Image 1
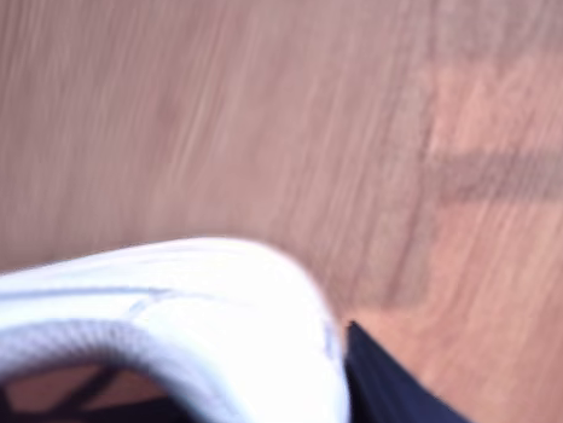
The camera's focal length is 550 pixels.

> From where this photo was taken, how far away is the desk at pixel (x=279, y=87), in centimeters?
16.9
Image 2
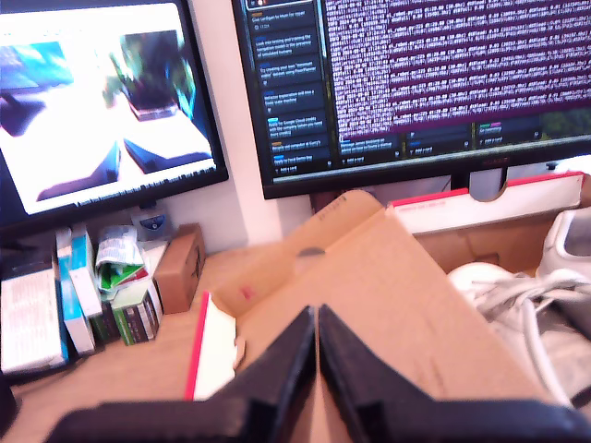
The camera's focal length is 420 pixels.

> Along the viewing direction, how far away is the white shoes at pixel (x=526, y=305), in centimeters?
26.3
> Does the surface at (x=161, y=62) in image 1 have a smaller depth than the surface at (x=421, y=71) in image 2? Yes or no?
Yes.
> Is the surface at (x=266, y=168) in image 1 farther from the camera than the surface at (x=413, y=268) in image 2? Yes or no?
No.
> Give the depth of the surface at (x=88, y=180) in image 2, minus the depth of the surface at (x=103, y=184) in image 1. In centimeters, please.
28.2
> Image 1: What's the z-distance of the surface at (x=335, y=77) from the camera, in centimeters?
16.8
